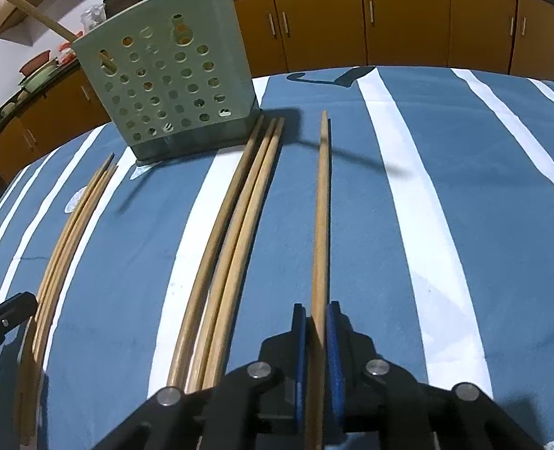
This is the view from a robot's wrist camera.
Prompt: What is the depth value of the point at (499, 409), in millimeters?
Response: The depth is 45 mm.

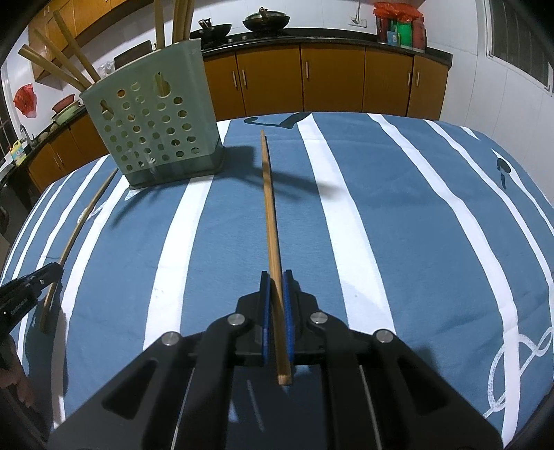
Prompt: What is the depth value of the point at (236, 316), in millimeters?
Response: The depth is 76 mm.

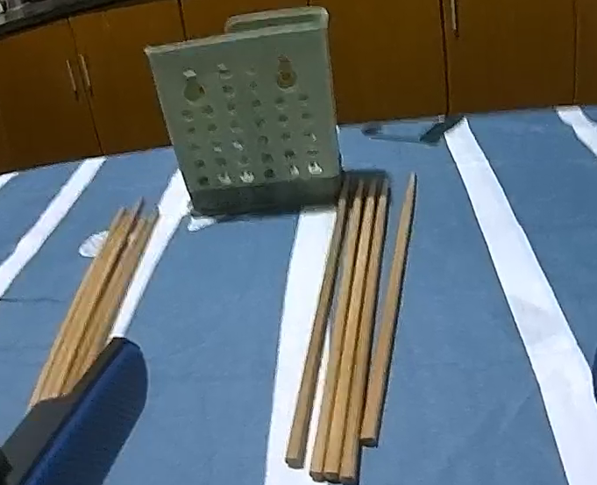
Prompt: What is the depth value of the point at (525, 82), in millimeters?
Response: The depth is 1521 mm.

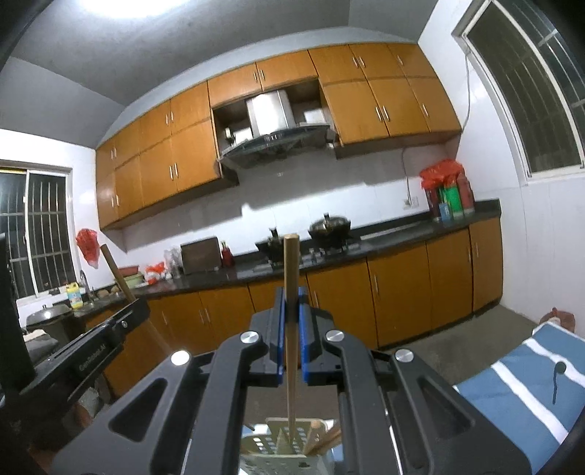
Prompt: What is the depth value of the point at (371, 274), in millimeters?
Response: The depth is 1324 mm.

